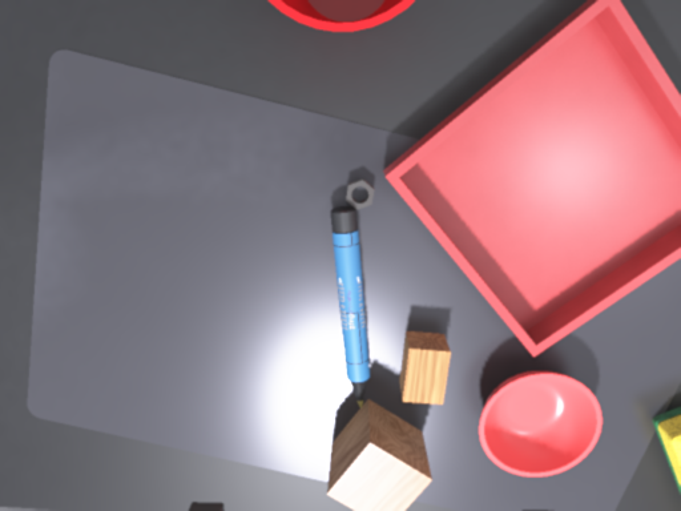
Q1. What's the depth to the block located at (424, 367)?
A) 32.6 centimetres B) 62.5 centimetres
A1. A

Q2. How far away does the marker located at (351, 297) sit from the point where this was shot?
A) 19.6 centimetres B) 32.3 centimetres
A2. B

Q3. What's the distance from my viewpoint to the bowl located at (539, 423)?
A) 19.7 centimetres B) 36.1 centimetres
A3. B

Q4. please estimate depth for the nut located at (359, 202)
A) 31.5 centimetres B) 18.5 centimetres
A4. A

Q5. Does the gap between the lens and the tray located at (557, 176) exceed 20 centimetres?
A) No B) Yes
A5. B

